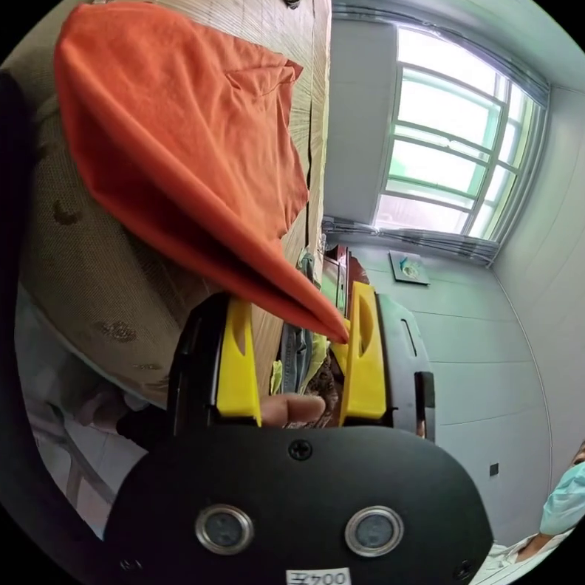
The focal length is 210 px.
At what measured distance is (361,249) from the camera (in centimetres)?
267.7

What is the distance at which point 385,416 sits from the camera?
5.9cm

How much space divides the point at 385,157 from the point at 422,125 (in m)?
0.599

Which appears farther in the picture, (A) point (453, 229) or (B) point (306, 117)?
(A) point (453, 229)

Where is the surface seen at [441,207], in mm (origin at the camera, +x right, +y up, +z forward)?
(1981, 1124, 2215)

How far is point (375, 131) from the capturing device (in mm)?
1726

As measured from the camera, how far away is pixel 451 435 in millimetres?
1196

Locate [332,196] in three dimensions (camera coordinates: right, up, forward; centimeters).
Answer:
(48.4, 119.1, 239.1)

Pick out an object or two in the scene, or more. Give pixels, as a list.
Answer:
- orange t-shirt [186, 148]

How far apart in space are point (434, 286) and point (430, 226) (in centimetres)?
88.6

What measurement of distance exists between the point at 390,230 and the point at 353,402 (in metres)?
2.895

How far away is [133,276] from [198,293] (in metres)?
0.059

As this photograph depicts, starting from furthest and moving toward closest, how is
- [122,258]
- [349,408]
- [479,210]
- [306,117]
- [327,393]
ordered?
[479,210] → [327,393] → [306,117] → [122,258] → [349,408]

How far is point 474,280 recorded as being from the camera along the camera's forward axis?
7.585 feet

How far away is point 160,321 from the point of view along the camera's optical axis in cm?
14.1

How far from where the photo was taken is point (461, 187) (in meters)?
1.936

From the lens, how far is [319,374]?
761 millimetres

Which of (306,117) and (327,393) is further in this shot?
(327,393)
